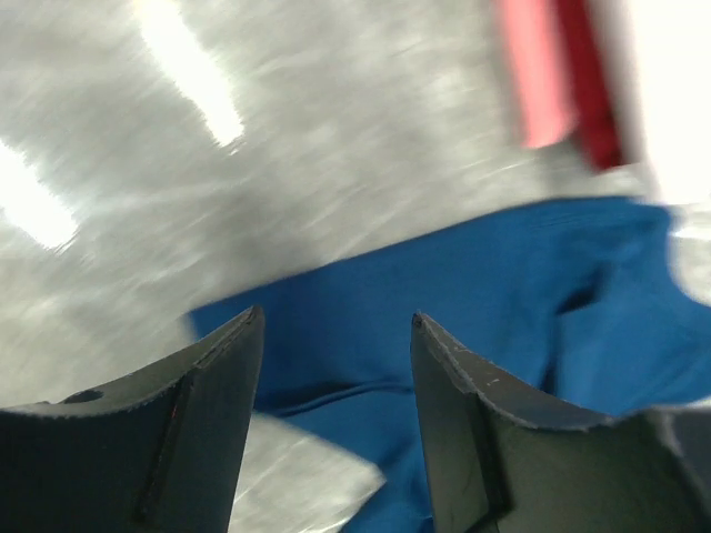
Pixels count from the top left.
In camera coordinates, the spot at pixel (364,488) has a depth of 29.5 cm.
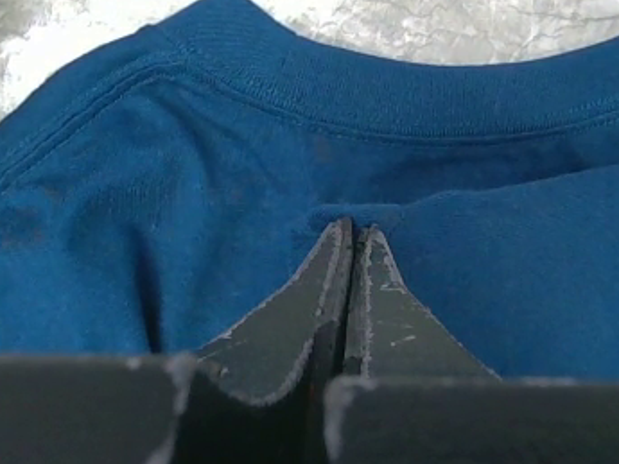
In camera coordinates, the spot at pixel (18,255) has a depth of 20.7 cm.
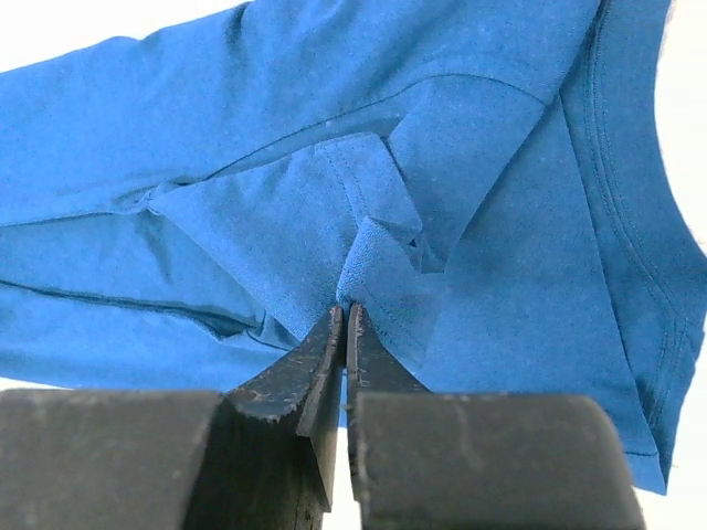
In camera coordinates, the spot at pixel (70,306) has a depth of 30.0 cm.
